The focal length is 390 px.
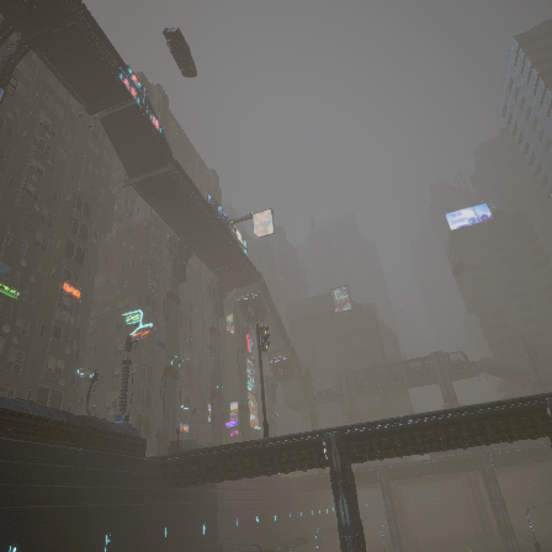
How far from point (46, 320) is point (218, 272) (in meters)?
24.7

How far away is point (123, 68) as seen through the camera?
3481 centimetres

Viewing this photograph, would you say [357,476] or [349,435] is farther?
[357,476]

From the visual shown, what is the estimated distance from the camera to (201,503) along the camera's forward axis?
3129 cm

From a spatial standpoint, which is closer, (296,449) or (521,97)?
(296,449)

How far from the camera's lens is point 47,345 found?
3342cm

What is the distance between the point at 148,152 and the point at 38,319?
722 inches

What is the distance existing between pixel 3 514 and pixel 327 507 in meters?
67.8

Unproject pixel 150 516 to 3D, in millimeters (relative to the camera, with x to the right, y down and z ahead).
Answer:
(-8347, 16167, 25272)

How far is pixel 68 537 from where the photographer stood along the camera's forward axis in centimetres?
1934

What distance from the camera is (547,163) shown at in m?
74.4

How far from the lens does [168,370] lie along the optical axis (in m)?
40.2

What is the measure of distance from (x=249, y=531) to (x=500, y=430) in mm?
28417

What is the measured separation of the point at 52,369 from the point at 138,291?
1798cm

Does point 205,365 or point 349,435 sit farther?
point 205,365

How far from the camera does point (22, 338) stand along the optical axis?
3312 centimetres

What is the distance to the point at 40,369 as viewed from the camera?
105ft

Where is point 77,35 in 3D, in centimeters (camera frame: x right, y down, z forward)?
(-1516, -1816, 3163)

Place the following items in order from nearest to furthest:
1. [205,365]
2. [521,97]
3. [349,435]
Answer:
[349,435] < [205,365] < [521,97]

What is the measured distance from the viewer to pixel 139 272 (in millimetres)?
51571

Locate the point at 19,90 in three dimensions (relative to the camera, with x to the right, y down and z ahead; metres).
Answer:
(-25.70, -18.31, 41.17)

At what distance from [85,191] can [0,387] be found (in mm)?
22685

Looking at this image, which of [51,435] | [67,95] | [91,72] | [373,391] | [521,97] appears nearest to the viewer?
[51,435]
